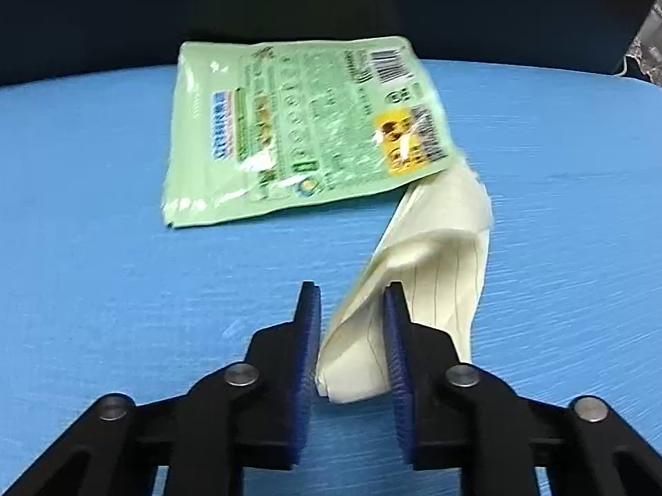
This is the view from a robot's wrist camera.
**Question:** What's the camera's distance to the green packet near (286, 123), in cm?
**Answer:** Estimated at 18.0 cm.

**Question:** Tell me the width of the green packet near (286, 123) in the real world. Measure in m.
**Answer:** Maybe 0.121 m.

